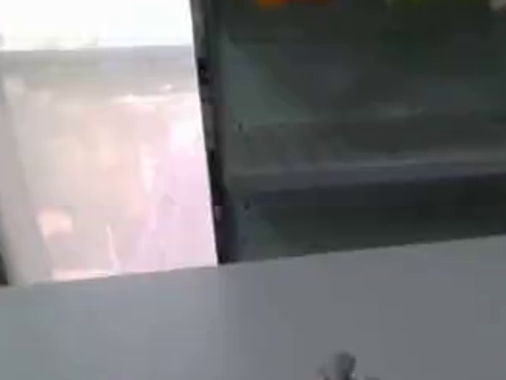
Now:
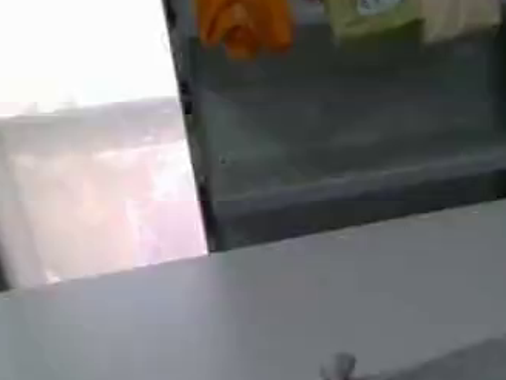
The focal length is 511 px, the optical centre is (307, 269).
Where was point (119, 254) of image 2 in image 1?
[118, 215]
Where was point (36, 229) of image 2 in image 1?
[29, 179]
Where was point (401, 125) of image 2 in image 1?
[445, 103]
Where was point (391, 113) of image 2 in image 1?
[435, 88]
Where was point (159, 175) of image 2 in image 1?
[169, 133]
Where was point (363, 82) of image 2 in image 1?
[408, 49]
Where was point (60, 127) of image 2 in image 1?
[62, 68]
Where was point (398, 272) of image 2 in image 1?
[469, 339]
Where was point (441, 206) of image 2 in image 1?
[479, 199]
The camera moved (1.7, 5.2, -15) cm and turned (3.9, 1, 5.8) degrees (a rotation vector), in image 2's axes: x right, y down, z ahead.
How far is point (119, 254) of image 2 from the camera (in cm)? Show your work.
In image 1: (118, 215)
Lens distortion: small
Without the rotation = (118, 215) rotated by (-3.9, -1, -5.8) degrees = (106, 270)
Parallax in y = 270 - 254 = 16 px
Pixels from centre = 270 - 269 = 1 px
Depth = (focal length * move down - pixels from centre * move ahead) / parallax = (511 * 5.2 - 1 * (-15)) / 16 = (2657.2 - (-15)) / 16 = 2672.2 / 16 = 167.0 cm
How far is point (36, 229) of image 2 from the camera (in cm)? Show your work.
In image 1: (29, 179)
Lens distortion: small
Without the rotation = (29, 179) rotated by (-3.9, -1, -5.8) degrees = (14, 243)
Parallax in x = 14 - 36 = -22 px
Pixels from centre = 14 - 307 = -293 px
Depth = (focal length * move right - pixels from centre * move ahead) / parallax = (511 * 1.7 - (-293) * (-15)) / (-22) = (868.7 - 4395) / (-22) = -3526.3 / (-22) = 160.3 cm
